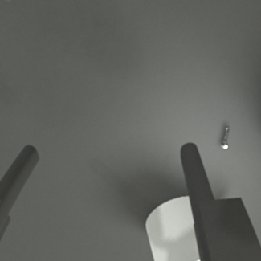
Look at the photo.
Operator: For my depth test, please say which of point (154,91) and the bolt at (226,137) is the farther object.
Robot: That would be the bolt at (226,137).
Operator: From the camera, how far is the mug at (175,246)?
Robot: Maybe 21.3 cm.
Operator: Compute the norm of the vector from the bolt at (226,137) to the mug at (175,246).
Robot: Approximately 12.3 cm.
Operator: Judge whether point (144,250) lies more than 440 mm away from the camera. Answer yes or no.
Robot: no
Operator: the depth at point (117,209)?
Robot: I'd estimate 25.9 cm.
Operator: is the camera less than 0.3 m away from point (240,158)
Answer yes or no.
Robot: yes
